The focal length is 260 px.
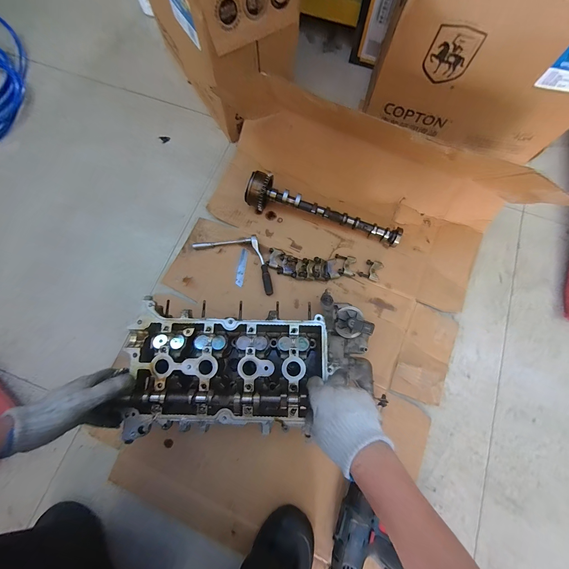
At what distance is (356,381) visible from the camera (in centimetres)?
49.2

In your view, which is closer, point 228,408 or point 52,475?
point 228,408

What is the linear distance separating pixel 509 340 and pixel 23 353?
108.5 centimetres

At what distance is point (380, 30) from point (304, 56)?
27.4 cm

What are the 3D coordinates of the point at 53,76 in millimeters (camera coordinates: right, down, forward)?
(-727, -655, 804)

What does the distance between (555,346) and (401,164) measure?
0.539 metres

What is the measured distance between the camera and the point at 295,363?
44.0cm

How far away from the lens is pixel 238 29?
500mm

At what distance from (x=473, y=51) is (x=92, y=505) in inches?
44.88

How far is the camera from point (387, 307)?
1.929 ft

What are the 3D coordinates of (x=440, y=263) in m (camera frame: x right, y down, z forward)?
(0.375, -0.050, 0.616)

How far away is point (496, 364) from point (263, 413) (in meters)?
0.520

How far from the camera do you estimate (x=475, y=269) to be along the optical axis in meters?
0.621

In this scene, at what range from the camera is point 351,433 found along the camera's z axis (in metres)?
0.313

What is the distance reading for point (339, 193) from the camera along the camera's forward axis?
0.662 meters

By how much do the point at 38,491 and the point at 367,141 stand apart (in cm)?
100.1

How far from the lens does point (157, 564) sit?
0.465 metres

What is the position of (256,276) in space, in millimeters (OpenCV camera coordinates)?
(-68, -18, 612)

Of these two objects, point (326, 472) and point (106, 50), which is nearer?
point (326, 472)

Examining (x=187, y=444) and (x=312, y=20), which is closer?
(x=187, y=444)

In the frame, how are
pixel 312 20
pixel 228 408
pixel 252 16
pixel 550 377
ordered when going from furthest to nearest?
pixel 312 20 → pixel 550 377 → pixel 252 16 → pixel 228 408

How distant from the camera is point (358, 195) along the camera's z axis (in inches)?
25.74

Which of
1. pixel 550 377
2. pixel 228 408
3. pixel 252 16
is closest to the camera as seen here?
pixel 228 408
